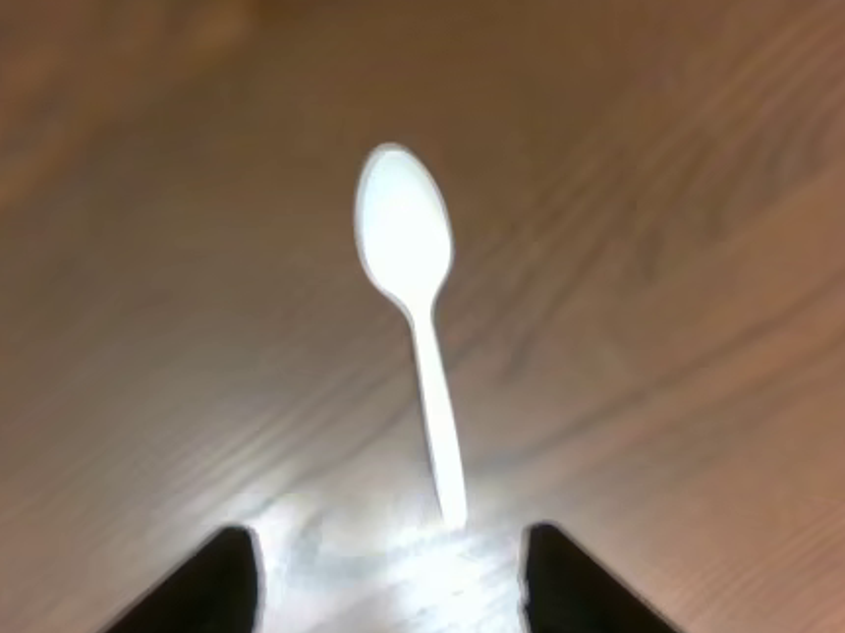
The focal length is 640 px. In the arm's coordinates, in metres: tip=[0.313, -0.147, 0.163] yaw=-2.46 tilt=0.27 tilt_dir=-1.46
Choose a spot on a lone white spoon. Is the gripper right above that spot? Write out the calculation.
Lone white spoon: pixel (415, 315)
Where the gripper would land: (317, 340)
Error right in the picture ≈ 0.042 m
Error up in the picture ≈ 0.011 m
Picture right, in the arm's axes = (cos(yaw), sin(yaw)) = (cos(-2.46), sin(-2.46)) = (-0.777, -0.630)
Picture up, in the arm's axes = (-sin(yaw), cos(yaw)) = (0.630, -0.777)
Move = error right · picture right + error up · picture up = 0.042 · (-0.777, -0.630) + 0.011 · (0.630, -0.777) = (-0.026, -0.035) m
New position = tip + move = (0.313, -0.147) + (-0.026, -0.035) = (0.287, -0.182) m
Length of the move = √((-0.026)² + (-0.035)²) = 0.044 m
Lined up (within 0.02 m)? 0.044 ≥ 0.02, so no
